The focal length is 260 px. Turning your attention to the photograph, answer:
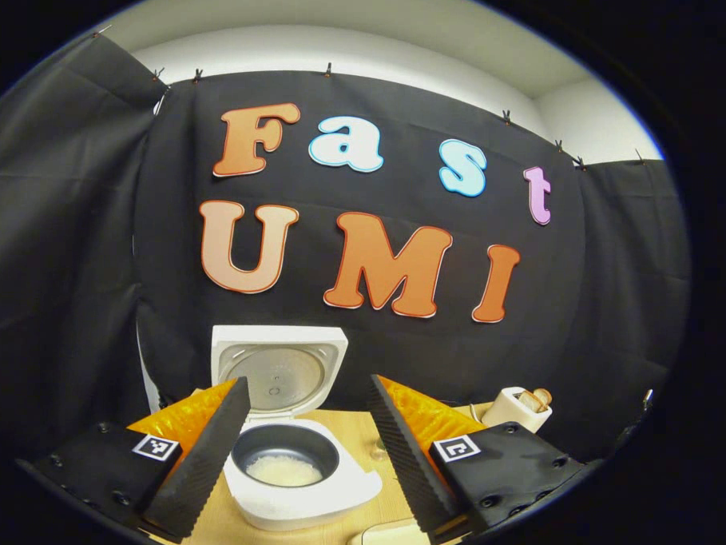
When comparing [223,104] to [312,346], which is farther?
[223,104]

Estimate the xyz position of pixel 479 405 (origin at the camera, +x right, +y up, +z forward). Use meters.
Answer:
(0.515, -0.598, 0.843)

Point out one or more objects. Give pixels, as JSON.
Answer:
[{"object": "white rice cooker", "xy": [308, 497]}, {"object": "toaster", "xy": [517, 408]}]

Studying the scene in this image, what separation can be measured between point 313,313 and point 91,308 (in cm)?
72.5

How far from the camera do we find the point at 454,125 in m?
0.78

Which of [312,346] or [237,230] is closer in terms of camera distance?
[312,346]

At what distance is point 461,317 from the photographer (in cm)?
83.6

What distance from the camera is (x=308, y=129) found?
69.8 centimetres

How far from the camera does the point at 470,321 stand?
2.772ft

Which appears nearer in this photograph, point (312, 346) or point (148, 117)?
point (312, 346)

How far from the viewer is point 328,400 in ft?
2.62

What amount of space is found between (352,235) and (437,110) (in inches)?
26.07

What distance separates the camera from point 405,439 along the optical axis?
0.08 metres

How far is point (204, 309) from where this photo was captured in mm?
727

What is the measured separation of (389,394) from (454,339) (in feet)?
2.65

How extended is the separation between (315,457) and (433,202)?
869 mm

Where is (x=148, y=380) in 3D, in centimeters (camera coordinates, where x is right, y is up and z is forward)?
(-86.9, -53.3, 69.9)

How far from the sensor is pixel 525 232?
852 mm
